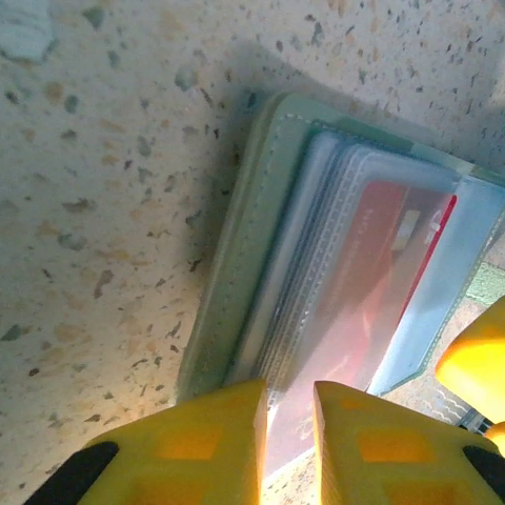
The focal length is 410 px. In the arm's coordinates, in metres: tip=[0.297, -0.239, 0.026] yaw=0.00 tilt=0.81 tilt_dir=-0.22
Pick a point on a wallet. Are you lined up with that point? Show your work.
Wallet: pixel (231, 284)
Going straight down, the gripper lands at: (281, 395)
Error right in the picture ≈ -0.005 m
Error up in the picture ≈ 0.033 m
Picture right, in the arm's axes = (cos(yaw), sin(yaw)) = (cos(0.00), sin(0.00)) = (1.000, 0.000)
Picture up, in the arm's axes = (-sin(yaw), cos(yaw)) = (0.000, 1.000)
Move = error right · picture right + error up · picture up = -0.005 · (1.000, 0.000) + 0.033 · (0.000, 1.000) = (-0.005, 0.033) m
New position = tip + move = (0.297, -0.239) + (-0.005, 0.033) = (0.292, -0.206) m
Length of the move = √((-0.005)² + 0.033²) = 0.033 m
Lined up (within 0.02 m)? 0.033 ≥ 0.02, so no
